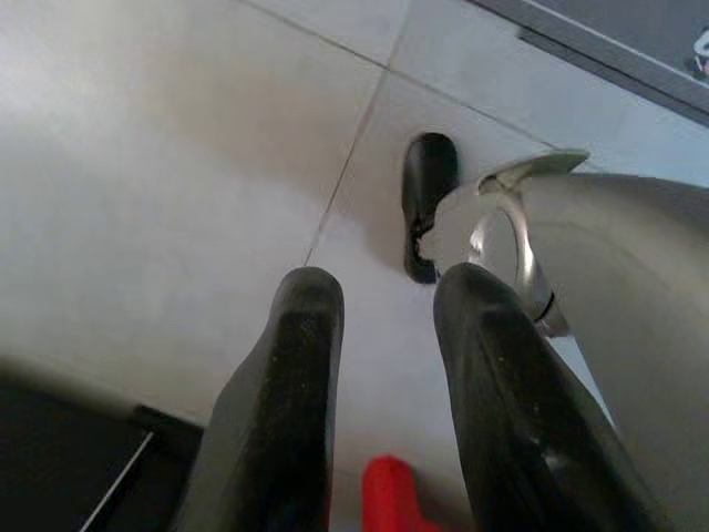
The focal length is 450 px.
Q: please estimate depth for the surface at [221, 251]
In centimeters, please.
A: 60.4 centimeters
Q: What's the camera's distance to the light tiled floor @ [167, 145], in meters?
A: 0.560 meters
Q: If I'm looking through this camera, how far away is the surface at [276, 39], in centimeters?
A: 52.1 centimeters
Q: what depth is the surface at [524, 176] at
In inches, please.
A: 9.6 inches
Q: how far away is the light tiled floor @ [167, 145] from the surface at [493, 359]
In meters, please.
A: 0.582 meters
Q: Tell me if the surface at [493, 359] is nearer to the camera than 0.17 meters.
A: yes
